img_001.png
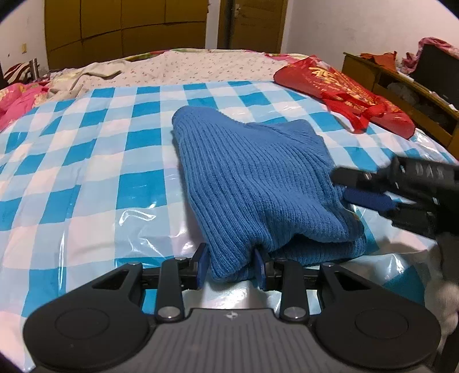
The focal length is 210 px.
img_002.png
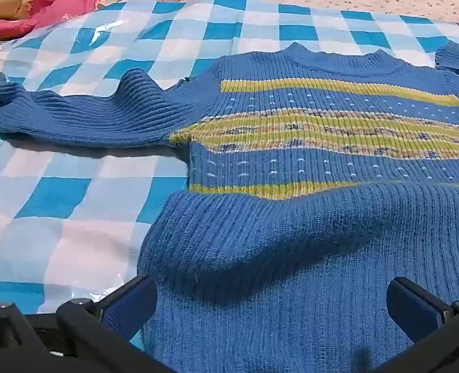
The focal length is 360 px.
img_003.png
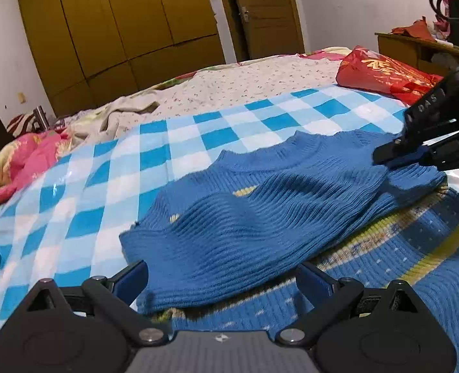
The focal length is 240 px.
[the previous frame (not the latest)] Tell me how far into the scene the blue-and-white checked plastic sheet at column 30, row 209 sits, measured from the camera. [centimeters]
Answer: Roughly 25.6 centimeters
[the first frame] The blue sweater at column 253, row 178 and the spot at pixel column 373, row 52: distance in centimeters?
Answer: Roughly 207.2 centimeters
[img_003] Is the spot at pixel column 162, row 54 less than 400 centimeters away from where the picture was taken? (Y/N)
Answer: Y
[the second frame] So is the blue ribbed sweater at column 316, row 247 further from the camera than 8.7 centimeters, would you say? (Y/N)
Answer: Y
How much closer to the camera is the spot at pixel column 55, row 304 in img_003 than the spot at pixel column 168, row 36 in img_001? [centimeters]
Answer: 146.8 centimeters
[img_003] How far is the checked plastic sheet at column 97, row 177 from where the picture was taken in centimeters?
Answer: Roughly 36.2 centimeters
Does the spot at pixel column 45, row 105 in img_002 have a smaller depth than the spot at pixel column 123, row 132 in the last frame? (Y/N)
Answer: Y
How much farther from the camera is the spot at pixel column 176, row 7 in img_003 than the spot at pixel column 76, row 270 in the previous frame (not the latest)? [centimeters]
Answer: 139.6 centimeters
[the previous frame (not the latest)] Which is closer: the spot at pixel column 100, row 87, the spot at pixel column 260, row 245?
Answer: The spot at pixel column 260, row 245
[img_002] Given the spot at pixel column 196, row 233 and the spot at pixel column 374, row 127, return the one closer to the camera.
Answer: The spot at pixel column 196, row 233
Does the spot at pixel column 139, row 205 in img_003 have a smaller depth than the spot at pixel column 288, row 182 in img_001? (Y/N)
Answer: N
